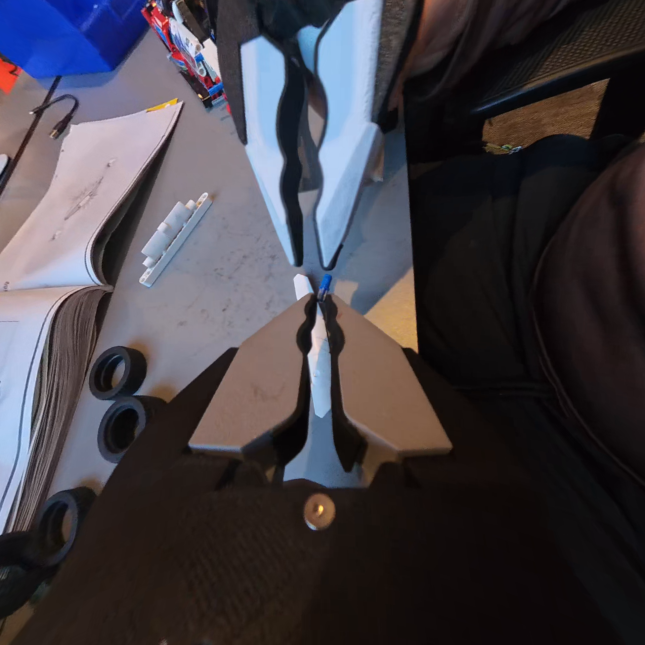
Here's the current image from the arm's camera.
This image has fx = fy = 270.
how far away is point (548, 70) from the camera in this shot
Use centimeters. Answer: 19.7 cm
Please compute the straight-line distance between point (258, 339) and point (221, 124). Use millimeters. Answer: 310 mm
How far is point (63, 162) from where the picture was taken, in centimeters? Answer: 37.4 cm
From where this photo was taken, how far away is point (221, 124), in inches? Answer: 11.7 in
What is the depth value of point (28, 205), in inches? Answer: 14.6 in
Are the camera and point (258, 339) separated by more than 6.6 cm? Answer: yep
